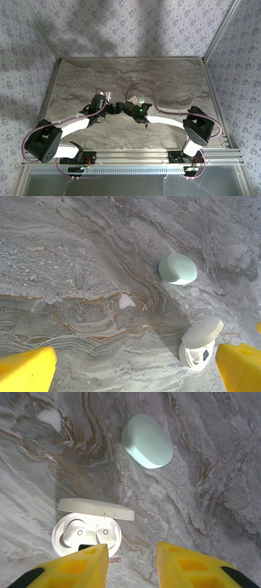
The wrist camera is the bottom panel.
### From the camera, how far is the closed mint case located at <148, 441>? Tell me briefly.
Around 15.9 cm.

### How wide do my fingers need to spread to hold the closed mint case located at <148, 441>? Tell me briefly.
Maybe 5.8 cm.

